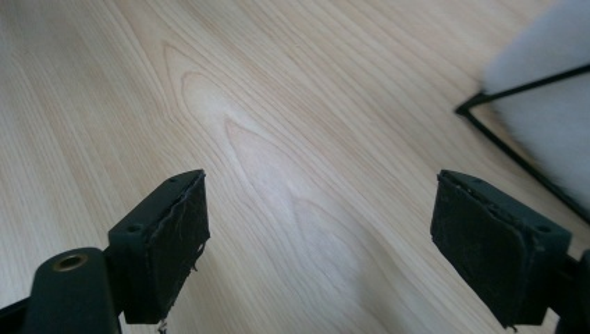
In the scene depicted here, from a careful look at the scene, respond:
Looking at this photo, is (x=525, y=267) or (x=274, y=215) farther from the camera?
(x=274, y=215)

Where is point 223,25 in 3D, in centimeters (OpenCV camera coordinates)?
(-4.6, -9.1, 19.4)

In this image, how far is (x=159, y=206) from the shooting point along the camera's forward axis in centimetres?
7.2

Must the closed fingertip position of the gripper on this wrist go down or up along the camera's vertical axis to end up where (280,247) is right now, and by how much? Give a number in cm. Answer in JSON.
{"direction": "down", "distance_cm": 2.8}

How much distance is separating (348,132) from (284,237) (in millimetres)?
64

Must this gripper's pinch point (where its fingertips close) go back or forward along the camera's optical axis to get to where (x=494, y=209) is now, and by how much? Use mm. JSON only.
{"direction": "back", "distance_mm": 42}

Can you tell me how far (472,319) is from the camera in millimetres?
121

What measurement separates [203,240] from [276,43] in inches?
5.45

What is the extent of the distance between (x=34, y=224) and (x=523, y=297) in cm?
17.8

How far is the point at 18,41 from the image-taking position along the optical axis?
18.4 centimetres

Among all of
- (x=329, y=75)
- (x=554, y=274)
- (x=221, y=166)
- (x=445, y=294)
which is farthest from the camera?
(x=329, y=75)

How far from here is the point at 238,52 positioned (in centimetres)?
18.4

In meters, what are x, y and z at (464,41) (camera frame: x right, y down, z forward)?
(0.109, -0.081, 0.194)

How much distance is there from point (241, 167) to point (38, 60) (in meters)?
0.144

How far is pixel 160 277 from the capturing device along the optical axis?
0.067 metres

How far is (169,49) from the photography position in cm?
18.4

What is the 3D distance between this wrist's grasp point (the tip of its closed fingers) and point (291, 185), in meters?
0.034

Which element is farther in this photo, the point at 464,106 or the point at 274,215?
the point at 464,106

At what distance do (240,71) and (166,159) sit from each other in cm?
6.7

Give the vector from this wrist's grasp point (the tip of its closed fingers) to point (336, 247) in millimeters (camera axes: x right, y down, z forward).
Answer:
(9, 29, 20)

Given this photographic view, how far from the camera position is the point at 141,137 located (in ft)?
0.509

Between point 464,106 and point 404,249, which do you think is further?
point 464,106

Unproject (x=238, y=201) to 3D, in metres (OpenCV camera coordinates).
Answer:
(-0.026, 0.016, 0.141)

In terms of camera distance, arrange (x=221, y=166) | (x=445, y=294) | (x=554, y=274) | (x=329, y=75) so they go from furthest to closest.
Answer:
(x=329, y=75), (x=221, y=166), (x=445, y=294), (x=554, y=274)

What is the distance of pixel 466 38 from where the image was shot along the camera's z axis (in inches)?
7.68

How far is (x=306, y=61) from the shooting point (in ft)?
0.597

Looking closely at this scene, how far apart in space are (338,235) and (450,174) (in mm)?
61
